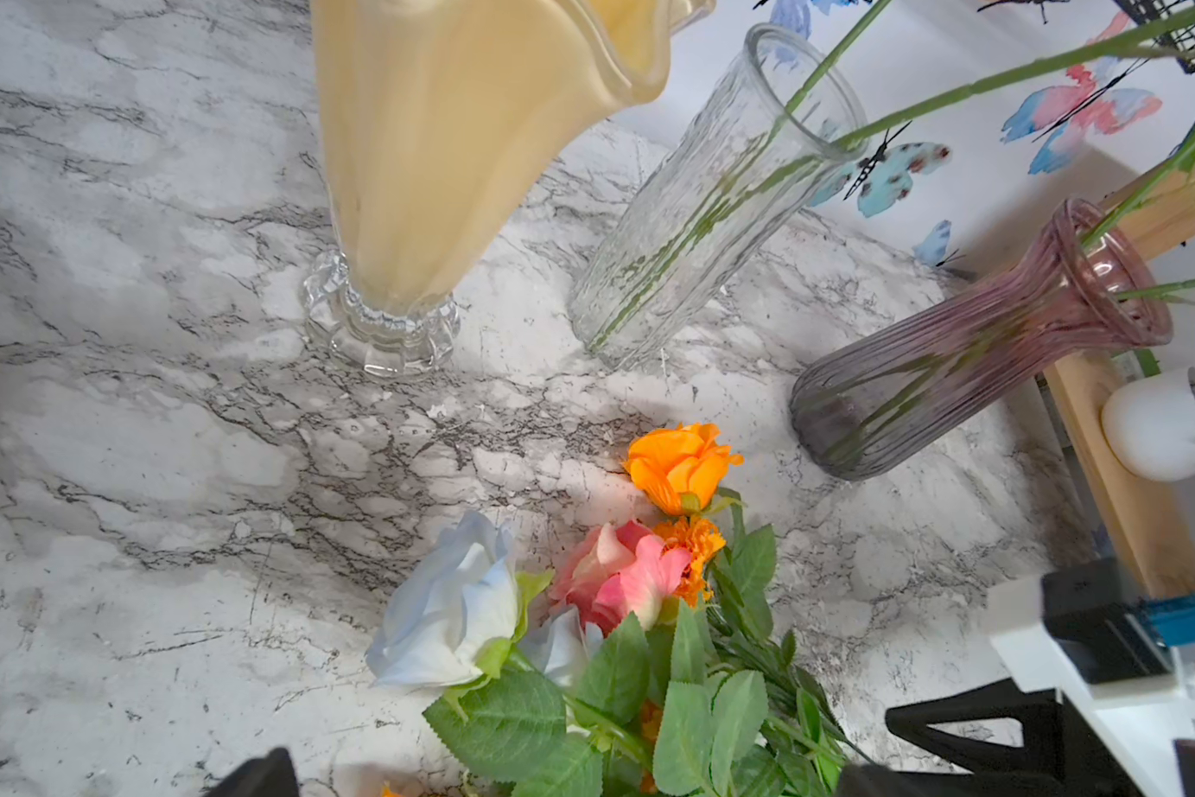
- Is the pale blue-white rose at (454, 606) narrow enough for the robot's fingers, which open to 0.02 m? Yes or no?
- No.
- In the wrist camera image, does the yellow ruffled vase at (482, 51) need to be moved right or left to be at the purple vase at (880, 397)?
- Right.
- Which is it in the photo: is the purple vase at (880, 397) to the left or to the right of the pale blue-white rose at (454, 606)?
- Right.
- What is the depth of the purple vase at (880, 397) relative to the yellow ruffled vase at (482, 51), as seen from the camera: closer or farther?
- Farther.
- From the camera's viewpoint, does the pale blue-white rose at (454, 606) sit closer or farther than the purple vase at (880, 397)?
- Closer.
